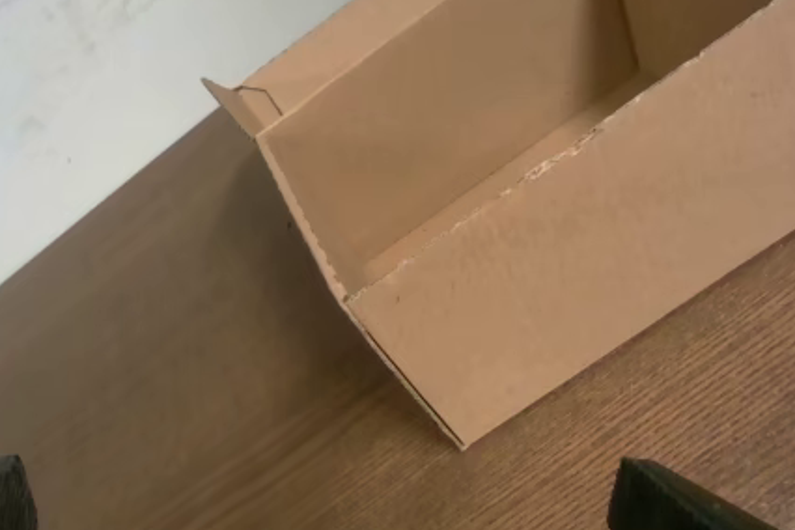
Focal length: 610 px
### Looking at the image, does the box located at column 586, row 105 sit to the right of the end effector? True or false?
True

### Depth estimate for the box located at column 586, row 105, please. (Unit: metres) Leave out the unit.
0.330

